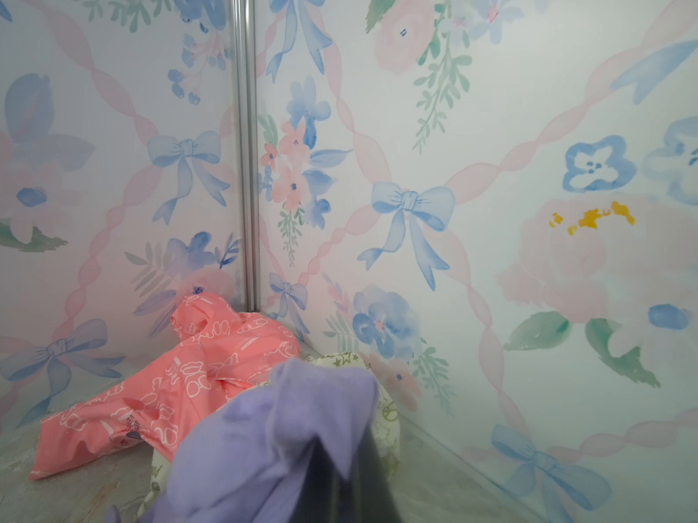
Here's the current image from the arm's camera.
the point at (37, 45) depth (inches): 15
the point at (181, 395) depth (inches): 15
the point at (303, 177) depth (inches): 24
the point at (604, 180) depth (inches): 13
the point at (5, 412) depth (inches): 19
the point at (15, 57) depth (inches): 15
